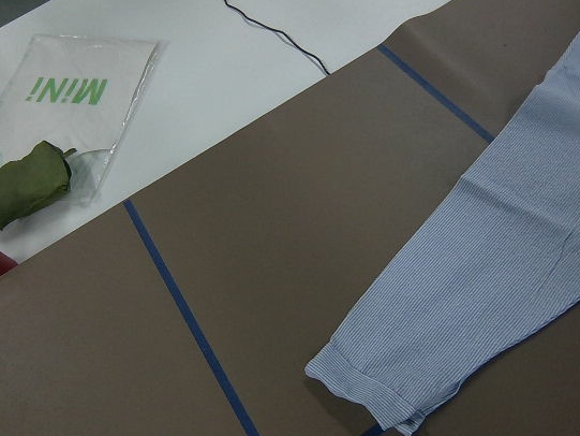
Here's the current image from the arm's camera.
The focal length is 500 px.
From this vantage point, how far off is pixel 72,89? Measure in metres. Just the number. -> 0.937
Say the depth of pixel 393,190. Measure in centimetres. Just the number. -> 57.6
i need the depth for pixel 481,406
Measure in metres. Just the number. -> 0.443
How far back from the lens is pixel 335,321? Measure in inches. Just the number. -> 20.1
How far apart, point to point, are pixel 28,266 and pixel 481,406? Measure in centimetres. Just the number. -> 53.9
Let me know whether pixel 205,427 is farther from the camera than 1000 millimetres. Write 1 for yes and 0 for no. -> 0
